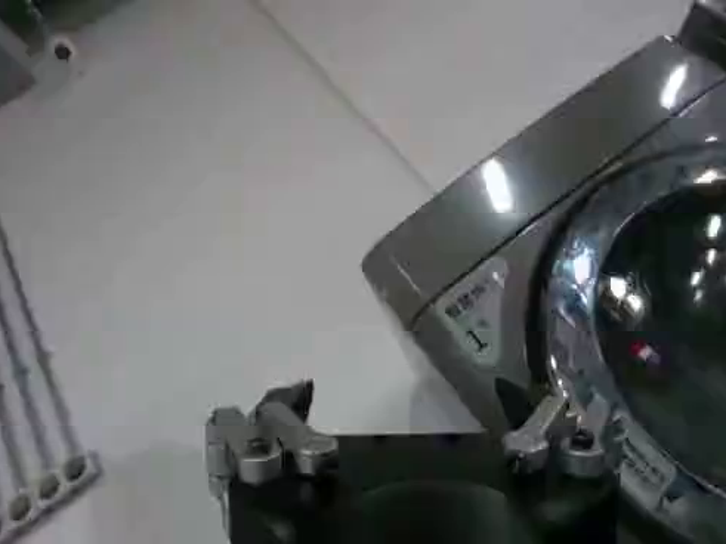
If I'm looking through this camera, how far away is the spot at pixel [314, 252]?
1) 5.3 ft
2) 19.7 ft
3) 8.2 ft
4) 12.8 ft
=> 1) 5.3 ft
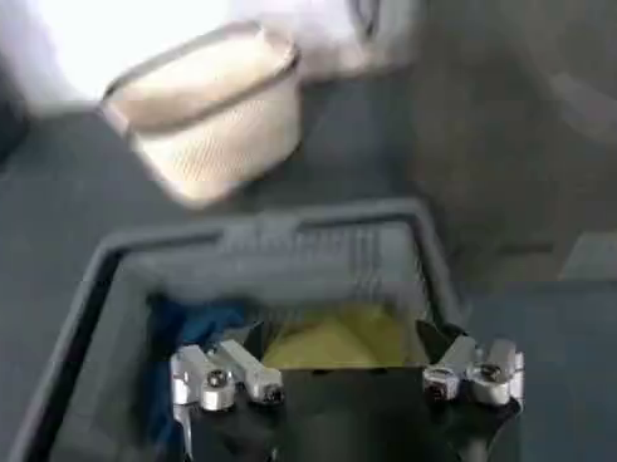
If I'm looking through this camera, how far away is the spot at pixel [156, 323]?
1) 2.1 ft
2) 1.0 ft
=> 1) 2.1 ft
